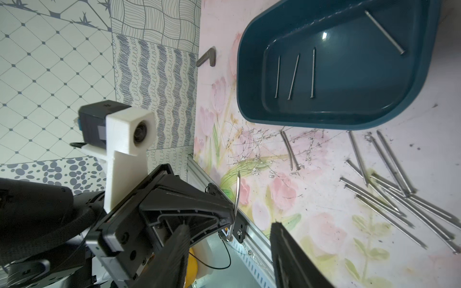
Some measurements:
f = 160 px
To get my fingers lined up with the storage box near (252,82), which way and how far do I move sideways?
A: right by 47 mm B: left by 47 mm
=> A
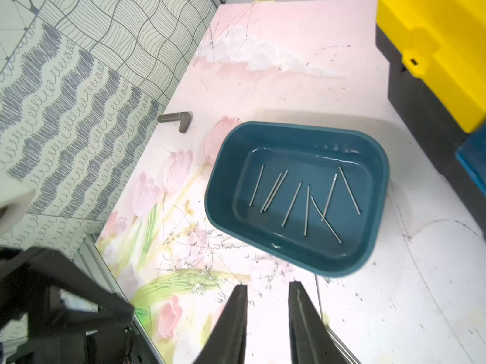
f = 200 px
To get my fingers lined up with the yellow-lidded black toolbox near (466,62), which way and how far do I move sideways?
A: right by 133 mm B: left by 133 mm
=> A
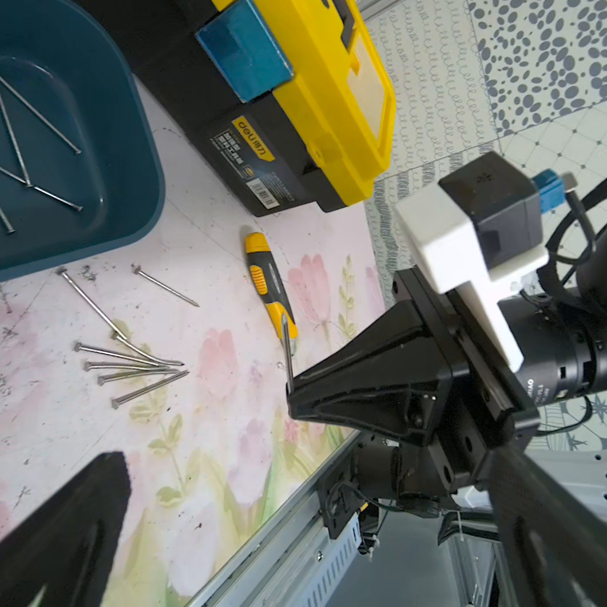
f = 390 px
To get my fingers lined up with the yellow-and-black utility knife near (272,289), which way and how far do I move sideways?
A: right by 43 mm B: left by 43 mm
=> B
